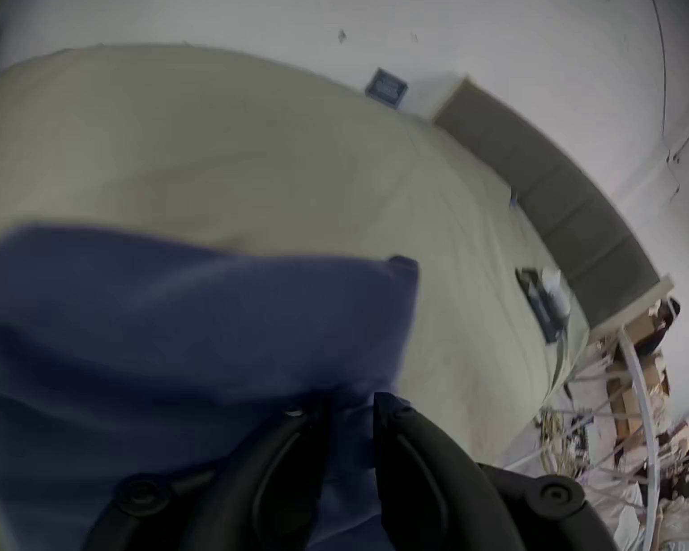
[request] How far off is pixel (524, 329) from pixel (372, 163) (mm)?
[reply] about 340mm
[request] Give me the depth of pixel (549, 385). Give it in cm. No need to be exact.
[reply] about 28cm
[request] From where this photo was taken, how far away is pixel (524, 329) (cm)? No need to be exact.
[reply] about 32cm
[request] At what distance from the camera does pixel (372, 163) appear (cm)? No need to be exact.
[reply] about 35cm
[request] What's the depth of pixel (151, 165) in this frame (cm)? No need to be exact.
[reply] about 16cm
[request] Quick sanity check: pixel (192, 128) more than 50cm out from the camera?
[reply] no
